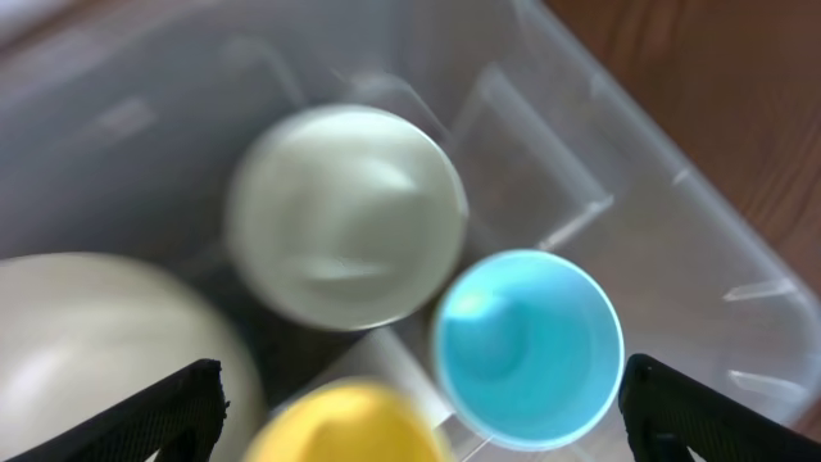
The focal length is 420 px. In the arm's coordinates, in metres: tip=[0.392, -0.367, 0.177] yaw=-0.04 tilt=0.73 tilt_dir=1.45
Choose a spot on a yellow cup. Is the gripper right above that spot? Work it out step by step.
Yellow cup: at (347, 430)
Where the gripper would land: (390, 358)
Error right in the picture ≈ -0.018 m
Error up in the picture ≈ -0.022 m
Picture right, in the arm's axes = (cos(yaw), sin(yaw)) = (cos(-0.04), sin(-0.04)) = (0.999, -0.040)
Picture up, in the arm's axes = (-sin(yaw), cos(yaw)) = (0.040, 0.999)
Move = error right × picture right + error up × picture up = -0.018 × (0.999, -0.040) + (-0.022) × (0.040, 0.999) = (-0.019, -0.021) m
New position = tip + move = (0.392, -0.367) + (-0.019, -0.021) = (0.373, -0.388) m
Length of the move = √((-0.019)² + (-0.021)²) = 0.028 m
Lined up (within 0.02 m)? 0.028 ≥ 0.02, so no
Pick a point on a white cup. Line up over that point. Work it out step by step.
White cup: at (347, 211)
Where the gripper would land: (390, 358)
Error right in the picture ≈ -0.028 m
Error up in the picture ≈ 0.080 m
Picture right, in the arm's axes = (cos(yaw), sin(yaw)) = (cos(-0.04), sin(-0.04)) = (0.999, -0.040)
Picture up, in the arm's axes = (-sin(yaw), cos(yaw)) = (0.040, 0.999)
Move = error right × picture right + error up × picture up = -0.028 × (0.999, -0.040) + 0.080 × (0.040, 0.999) = (-0.025, 0.081) m
New position = tip + move = (0.392, -0.367) + (-0.025, 0.081) = (0.367, -0.286) m
Length of the move = √((-0.025)² + 0.081²) = 0.085 m
Lined up before moving (within 0.02 m)? 0.085 ≥ 0.02, so no
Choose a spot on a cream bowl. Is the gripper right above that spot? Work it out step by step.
Cream bowl: at (89, 347)
Where the gripper would land: (390, 358)
Error right in the picture ≈ -0.137 m
Error up in the picture ≈ 0.005 m
Picture right, in the arm's axes = (cos(yaw), sin(yaw)) = (cos(-0.04), sin(-0.04)) = (0.999, -0.040)
Picture up, in the arm's axes = (-sin(yaw), cos(yaw)) = (0.040, 0.999)
Move = error right × picture right + error up × picture up = -0.137 × (0.999, -0.040) + 0.005 × (0.040, 0.999) = (-0.137, 0.010) m
New position = tip + move = (0.392, -0.367) + (-0.137, 0.010) = (0.255, -0.357) m
Length of the move = √((-0.137)² + 0.010²) = 0.137 m
Lined up (within 0.02 m)? 0.137 ≥ 0.02, so no
